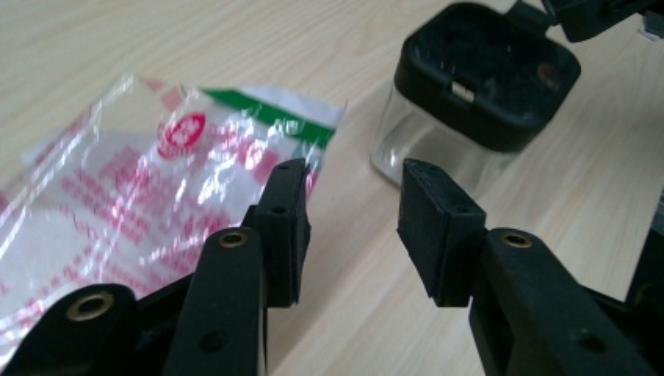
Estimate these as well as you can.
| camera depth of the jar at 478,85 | 15 cm |
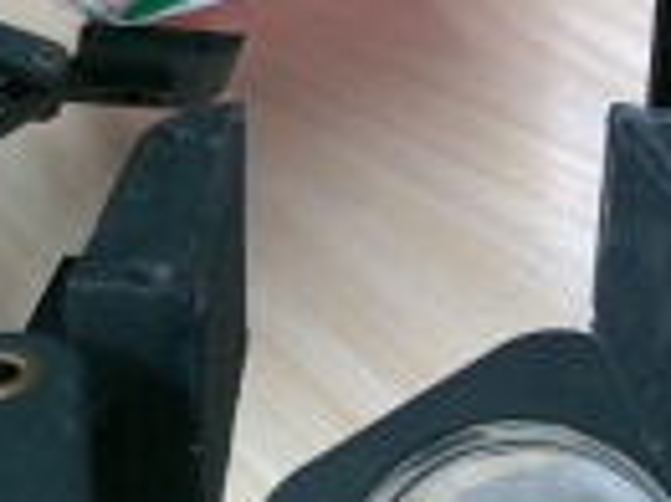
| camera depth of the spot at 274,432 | 29 cm |
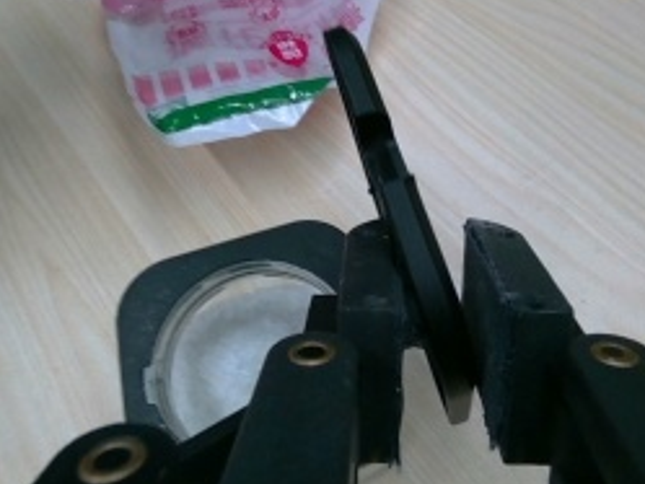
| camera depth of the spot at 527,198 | 26 cm |
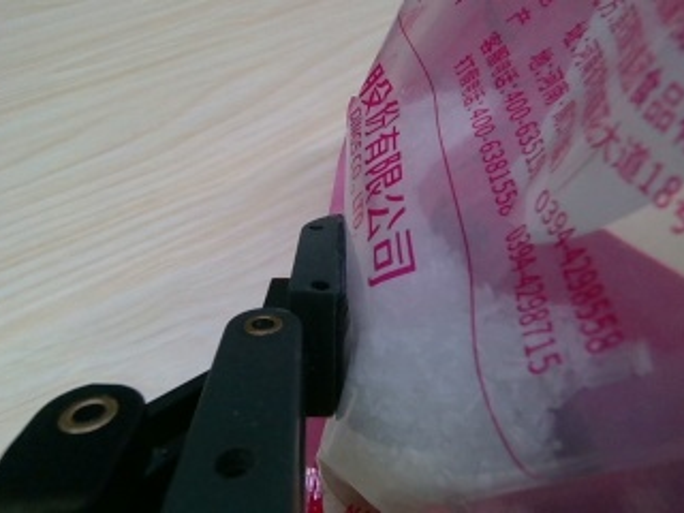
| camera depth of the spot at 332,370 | 8 cm |
